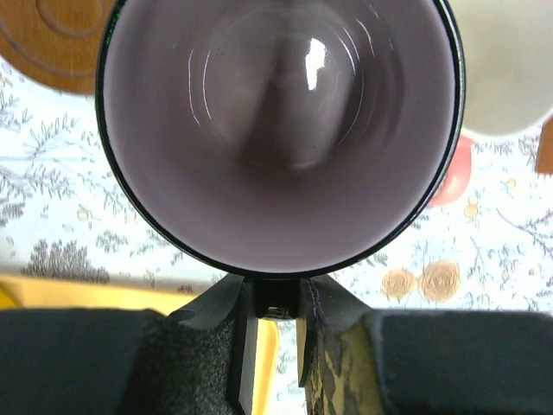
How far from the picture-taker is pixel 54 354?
3.2 centimetres

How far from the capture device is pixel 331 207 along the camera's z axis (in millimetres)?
109

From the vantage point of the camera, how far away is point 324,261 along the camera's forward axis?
0.093 metres

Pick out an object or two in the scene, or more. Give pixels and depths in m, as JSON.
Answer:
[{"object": "purple-grey cup", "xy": [281, 130], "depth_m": 0.136}]

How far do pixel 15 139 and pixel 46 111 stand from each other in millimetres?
29

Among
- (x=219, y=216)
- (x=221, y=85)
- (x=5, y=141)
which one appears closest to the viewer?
(x=219, y=216)

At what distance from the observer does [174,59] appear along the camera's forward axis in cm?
10.3

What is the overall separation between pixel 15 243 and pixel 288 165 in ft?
0.722

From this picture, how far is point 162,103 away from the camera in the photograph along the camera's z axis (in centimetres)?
10.2

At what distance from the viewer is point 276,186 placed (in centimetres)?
12.6

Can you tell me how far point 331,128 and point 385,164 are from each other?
0.035 m

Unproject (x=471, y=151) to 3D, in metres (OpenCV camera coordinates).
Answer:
(0.158, -0.049, 0.276)

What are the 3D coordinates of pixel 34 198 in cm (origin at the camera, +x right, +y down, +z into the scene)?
(-17.2, -0.9, 23.4)

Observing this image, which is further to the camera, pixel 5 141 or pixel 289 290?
pixel 5 141

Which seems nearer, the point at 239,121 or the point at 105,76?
the point at 105,76

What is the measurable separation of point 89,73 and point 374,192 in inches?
8.18

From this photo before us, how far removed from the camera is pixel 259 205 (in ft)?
0.377

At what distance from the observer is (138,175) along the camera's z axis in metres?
0.089
